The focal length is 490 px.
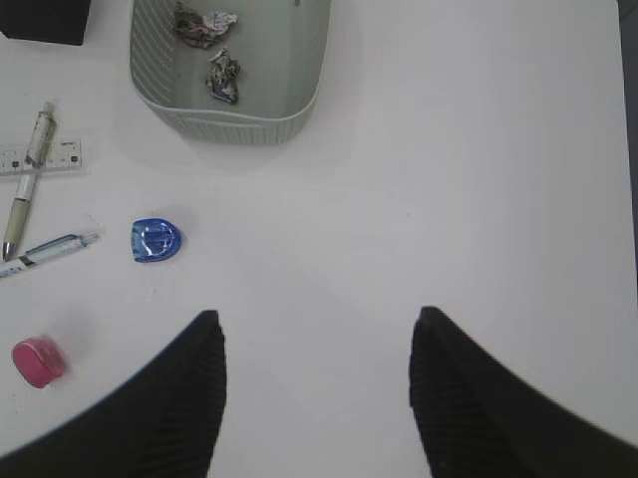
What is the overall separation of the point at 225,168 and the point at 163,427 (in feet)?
1.32

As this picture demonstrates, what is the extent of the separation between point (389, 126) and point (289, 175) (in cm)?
11.1

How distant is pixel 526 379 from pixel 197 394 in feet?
1.38

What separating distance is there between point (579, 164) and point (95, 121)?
472 mm

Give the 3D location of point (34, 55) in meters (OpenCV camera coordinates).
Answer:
(-0.275, -0.159, 0.474)

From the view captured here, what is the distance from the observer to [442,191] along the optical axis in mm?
474

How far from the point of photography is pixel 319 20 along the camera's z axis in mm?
452

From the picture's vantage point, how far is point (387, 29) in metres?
0.51

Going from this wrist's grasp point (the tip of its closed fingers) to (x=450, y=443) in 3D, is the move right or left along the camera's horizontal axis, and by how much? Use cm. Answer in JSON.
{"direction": "right", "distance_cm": 2.5}

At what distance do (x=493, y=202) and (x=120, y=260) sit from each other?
0.35m

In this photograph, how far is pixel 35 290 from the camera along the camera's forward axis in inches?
16.84

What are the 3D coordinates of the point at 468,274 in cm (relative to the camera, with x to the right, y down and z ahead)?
(13.8, 5.1, 45.9)

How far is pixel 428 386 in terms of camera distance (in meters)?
0.10

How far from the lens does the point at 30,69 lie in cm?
47.1

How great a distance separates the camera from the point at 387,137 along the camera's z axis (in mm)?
483

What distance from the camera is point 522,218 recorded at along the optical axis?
47.4 centimetres

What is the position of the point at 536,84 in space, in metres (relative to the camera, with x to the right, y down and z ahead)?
(0.222, -0.140, 0.507)

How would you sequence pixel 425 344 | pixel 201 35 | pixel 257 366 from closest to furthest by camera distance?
pixel 425 344, pixel 257 366, pixel 201 35

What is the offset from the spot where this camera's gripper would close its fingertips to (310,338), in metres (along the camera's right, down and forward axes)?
(-0.008, 0.080, 0.314)

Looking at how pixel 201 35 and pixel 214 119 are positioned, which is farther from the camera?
pixel 201 35

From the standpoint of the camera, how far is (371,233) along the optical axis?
0.46m

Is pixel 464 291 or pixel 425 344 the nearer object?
pixel 425 344

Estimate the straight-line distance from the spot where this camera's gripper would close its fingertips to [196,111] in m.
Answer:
0.28

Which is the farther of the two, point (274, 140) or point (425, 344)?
point (274, 140)

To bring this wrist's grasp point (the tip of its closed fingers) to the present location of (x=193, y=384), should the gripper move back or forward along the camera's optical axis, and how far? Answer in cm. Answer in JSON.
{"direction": "back", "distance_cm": 3.1}

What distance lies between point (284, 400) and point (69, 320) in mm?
198

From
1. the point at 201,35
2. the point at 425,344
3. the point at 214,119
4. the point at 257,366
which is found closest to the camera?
the point at 425,344
